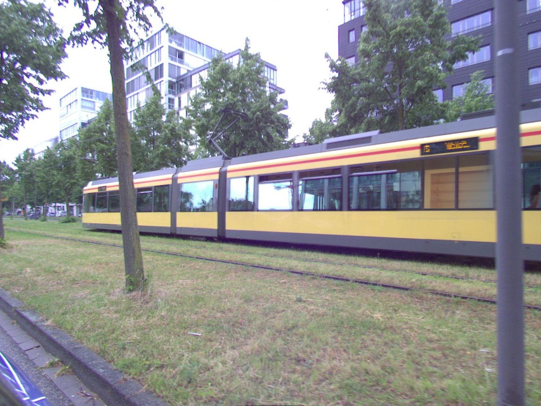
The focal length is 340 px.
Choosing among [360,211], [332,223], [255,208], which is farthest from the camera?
[255,208]

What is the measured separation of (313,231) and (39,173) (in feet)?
159

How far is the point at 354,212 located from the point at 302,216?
1771 mm

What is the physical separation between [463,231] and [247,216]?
690 cm

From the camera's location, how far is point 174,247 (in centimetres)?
1239

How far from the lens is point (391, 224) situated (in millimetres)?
8430

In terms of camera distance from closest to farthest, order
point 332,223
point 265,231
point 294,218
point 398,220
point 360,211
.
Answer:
point 398,220 < point 360,211 < point 332,223 < point 294,218 < point 265,231

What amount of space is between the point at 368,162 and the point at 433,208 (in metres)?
2.02

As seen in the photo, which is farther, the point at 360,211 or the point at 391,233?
the point at 360,211

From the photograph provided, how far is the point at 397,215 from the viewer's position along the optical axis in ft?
27.3

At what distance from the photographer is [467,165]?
7.24 metres

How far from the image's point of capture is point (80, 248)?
510 inches

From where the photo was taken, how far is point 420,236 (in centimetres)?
795

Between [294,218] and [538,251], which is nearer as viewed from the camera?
[538,251]

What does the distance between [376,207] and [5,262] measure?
31.1ft

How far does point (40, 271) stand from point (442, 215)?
892cm

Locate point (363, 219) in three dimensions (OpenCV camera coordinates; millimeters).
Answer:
(2507, 415, 8958)

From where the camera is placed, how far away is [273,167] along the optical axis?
11.3m

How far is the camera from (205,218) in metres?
13.7

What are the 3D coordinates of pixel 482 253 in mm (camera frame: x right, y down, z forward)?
(4495, 1033, 7030)

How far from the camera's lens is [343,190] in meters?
12.2

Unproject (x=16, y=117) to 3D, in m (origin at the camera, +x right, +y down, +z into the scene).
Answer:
(-8.56, -2.80, 11.61)

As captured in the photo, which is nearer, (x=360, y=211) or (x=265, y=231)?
(x=360, y=211)
